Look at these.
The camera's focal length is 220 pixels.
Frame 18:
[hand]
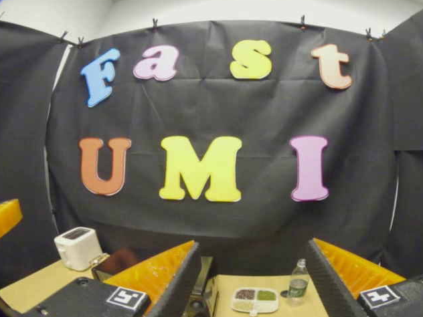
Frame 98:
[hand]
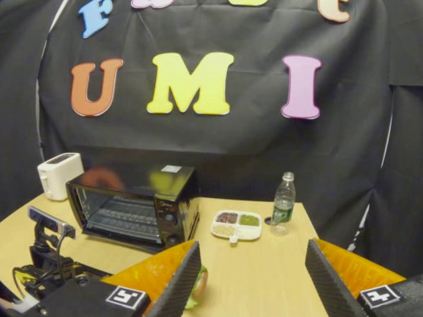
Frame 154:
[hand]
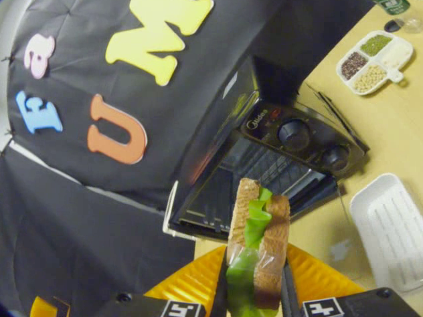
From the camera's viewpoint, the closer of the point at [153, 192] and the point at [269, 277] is the point at [269, 277].
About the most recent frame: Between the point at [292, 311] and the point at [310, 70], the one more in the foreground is the point at [292, 311].
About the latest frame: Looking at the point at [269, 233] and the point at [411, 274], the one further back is the point at [411, 274].
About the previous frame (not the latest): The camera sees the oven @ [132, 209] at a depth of 649 millimeters.
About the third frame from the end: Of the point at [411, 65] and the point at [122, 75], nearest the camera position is the point at [411, 65].
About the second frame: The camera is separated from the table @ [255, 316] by 335 millimeters.
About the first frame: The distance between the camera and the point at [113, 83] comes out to 960 millimeters.
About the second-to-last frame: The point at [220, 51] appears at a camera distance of 782 millimeters.
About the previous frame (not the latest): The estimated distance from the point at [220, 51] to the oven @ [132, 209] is 749 millimeters.
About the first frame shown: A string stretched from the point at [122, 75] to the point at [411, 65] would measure 1409 millimeters.
